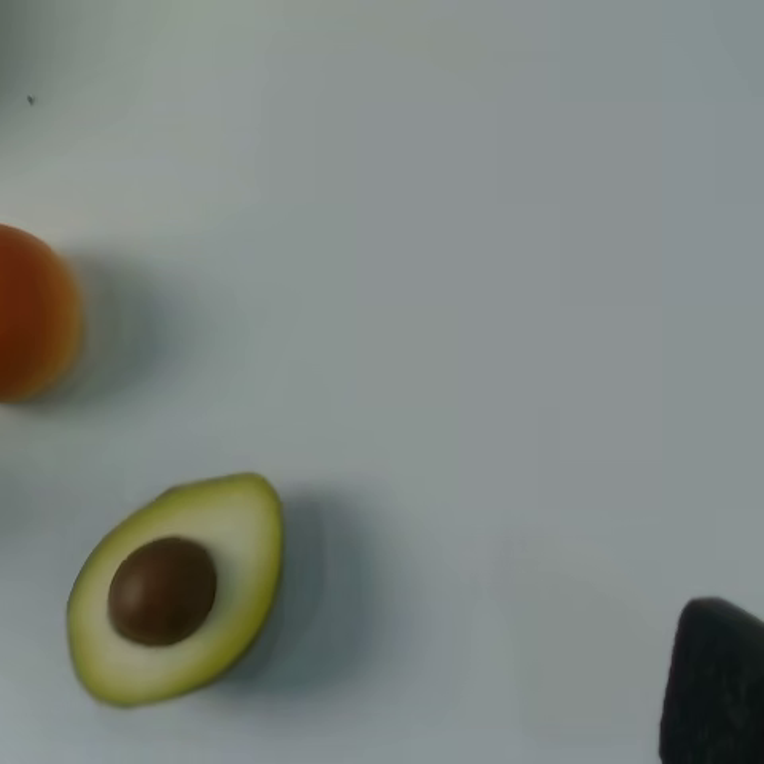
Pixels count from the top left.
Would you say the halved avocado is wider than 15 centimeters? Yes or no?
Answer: no
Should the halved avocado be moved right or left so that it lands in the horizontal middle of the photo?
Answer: right
